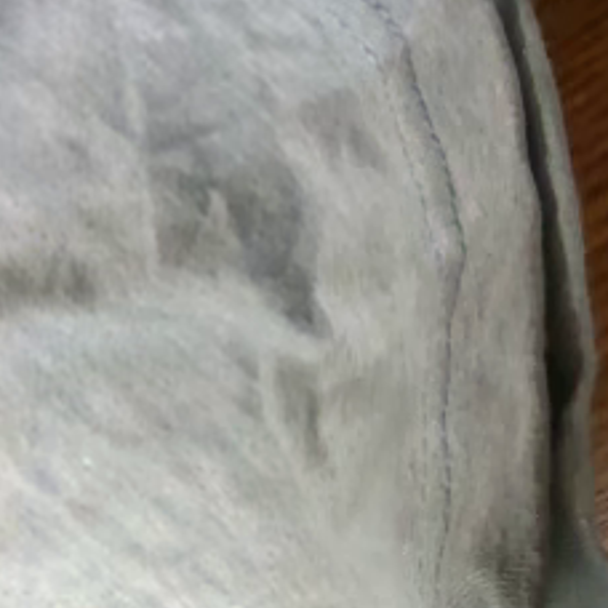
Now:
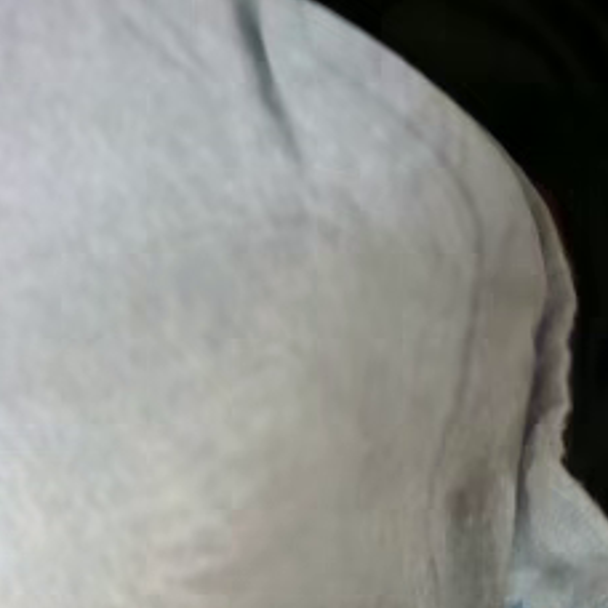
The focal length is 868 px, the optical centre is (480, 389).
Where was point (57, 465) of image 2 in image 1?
out of view
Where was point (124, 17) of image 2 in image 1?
out of view
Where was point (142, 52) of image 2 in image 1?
out of view
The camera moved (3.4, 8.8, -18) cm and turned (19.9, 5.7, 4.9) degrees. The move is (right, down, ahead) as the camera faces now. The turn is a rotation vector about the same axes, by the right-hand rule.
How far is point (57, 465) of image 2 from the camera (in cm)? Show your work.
In image 1: out of view, so can't triangulate
Depth by eye ≈ 34.2 cm
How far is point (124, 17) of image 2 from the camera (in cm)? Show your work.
In image 1: out of view, so can't triangulate
Depth by eye ≈ 32.6 cm
